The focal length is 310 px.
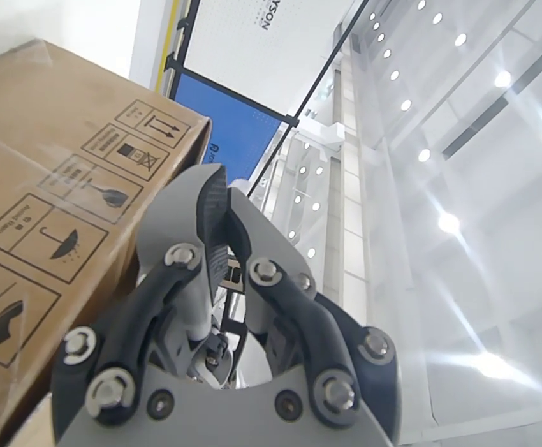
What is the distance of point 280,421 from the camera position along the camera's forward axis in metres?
0.06

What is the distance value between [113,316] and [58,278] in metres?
0.07

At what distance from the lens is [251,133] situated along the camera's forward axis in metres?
2.60

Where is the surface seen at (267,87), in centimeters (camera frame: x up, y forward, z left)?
(105.1, 228.6, 1.8)

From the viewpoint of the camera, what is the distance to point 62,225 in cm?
14.1

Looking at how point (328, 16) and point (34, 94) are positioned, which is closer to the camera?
point (34, 94)

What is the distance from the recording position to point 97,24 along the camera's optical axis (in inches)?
10.89

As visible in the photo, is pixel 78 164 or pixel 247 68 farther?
pixel 247 68

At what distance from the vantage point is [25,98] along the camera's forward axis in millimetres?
172

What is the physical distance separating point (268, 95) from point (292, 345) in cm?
247.7

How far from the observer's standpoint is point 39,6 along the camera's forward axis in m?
0.19

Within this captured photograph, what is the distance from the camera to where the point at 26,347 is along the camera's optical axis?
110 millimetres

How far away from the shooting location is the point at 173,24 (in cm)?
195.0

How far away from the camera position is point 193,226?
0.329 ft

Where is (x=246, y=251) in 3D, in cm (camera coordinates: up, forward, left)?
(-0.9, 10.5, 0.8)

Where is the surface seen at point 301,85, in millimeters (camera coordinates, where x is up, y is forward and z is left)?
(1038, 2245, -239)

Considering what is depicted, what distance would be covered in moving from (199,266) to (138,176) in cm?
11.6

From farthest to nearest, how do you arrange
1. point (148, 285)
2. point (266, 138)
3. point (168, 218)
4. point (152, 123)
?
point (266, 138) > point (152, 123) > point (168, 218) > point (148, 285)

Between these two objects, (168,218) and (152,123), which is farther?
(152,123)

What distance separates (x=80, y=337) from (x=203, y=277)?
36 mm

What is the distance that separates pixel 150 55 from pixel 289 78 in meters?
1.03

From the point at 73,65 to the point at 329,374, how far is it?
270 millimetres

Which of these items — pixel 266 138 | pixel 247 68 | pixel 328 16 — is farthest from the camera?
pixel 266 138
